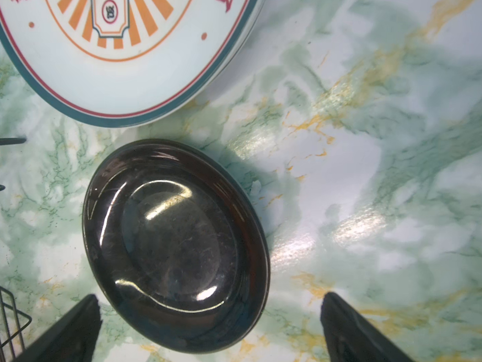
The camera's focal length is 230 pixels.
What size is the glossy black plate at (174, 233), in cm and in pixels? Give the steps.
Real size ≈ 14.8 cm
Opposite edges: (120, 148), (232, 344)
Size in the image = sqrt((232 - 120)^2 + (344 - 148)^2) = 226 px
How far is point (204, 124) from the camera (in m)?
0.16
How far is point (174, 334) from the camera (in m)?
0.18
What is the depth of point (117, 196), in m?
0.18
